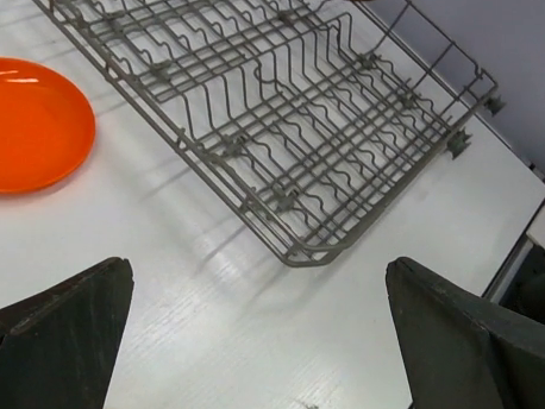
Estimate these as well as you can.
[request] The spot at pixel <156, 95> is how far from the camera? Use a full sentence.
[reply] The distance from the camera to the spot at pixel <156, 95> is 51.1 cm.
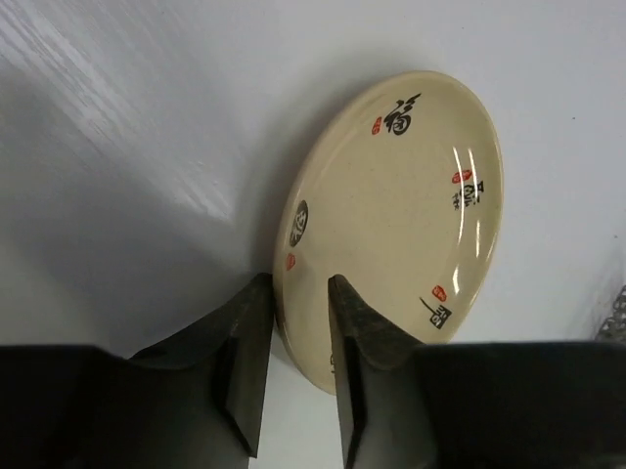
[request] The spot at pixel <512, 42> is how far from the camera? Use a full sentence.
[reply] The distance from the camera to the spot at pixel <512, 42> is 21.3 cm.
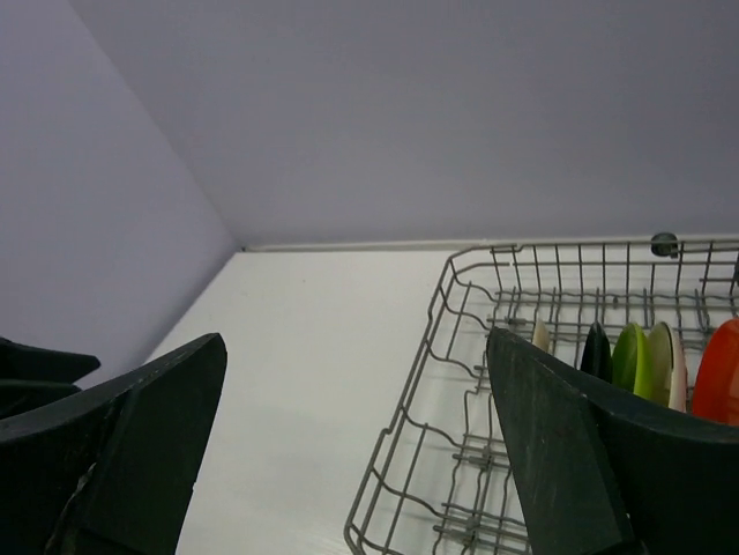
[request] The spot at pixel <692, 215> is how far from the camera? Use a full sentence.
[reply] The distance from the camera to the spot at pixel <692, 215> is 66.0 cm.
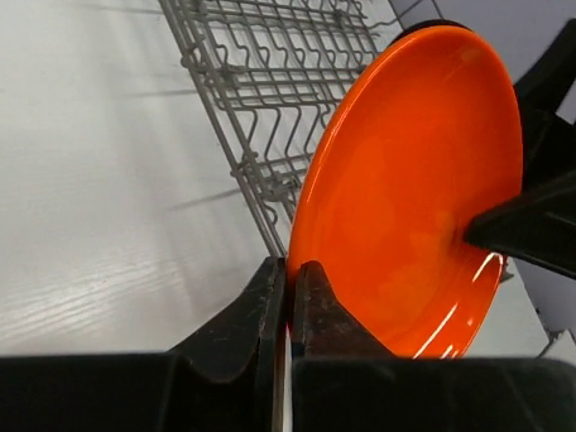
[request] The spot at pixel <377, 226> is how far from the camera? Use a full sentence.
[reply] The distance from the camera to the spot at pixel <377, 226> is 18.3 cm.
